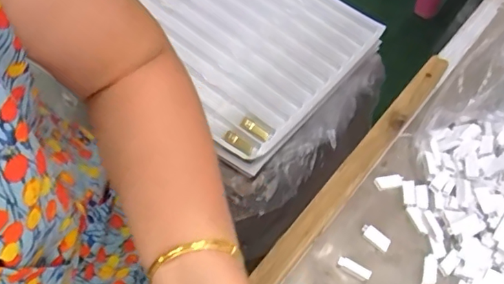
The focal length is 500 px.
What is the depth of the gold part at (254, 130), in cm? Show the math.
Opposite edges: (242, 120), (269, 138)
Actual span ≈ 4.2 cm
Span in pixels = √((269 - 242)² + (138 - 120)²) = 32 px
Distance from the camera = focal length · actual span / span in pixels = 500 · 4.2 / 32 = 65.6 cm
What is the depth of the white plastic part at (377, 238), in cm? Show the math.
Opposite edges: (362, 227), (388, 248)
Actual span ≈ 2.7 cm
Span in pixels = √((388 - 362)² + (248 - 227)²) = 33 px
Distance from the camera = focal length · actual span / span in pixels = 500 · 2.7 / 33 = 40.9 cm
